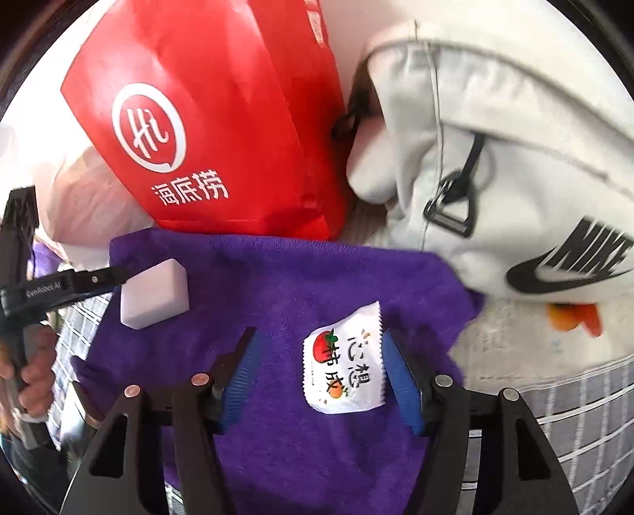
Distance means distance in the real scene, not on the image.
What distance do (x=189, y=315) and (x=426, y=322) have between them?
202mm

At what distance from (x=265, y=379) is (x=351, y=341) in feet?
0.23

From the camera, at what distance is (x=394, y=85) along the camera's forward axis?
0.10m

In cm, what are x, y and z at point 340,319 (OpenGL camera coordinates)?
(1.3, -3.6, -17.4)

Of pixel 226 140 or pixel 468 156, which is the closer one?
pixel 468 156

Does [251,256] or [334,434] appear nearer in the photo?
[334,434]

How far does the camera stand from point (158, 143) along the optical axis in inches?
5.28

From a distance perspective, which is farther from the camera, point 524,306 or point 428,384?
point 524,306

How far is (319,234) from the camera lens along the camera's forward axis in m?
0.19

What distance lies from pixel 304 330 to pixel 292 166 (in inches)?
4.50

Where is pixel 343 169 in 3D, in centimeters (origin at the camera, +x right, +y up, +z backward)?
(1.8, 8.5, -19.5)

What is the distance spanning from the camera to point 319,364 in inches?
5.87

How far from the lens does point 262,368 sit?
0.17 meters

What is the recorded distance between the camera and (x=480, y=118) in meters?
0.09

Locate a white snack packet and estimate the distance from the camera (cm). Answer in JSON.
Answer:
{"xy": [345, 365], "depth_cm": 14.3}

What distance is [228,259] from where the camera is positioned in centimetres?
20.9

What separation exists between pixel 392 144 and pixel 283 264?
120 mm

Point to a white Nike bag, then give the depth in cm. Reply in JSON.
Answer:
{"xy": [495, 159], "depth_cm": 9.4}

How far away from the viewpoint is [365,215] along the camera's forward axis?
232 mm
